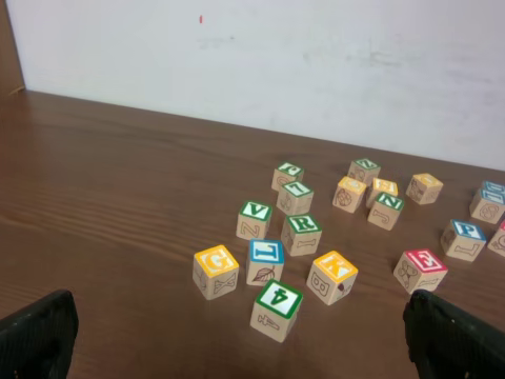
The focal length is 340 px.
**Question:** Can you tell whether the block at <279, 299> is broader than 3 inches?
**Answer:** no

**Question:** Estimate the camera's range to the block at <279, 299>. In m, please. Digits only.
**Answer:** 0.270

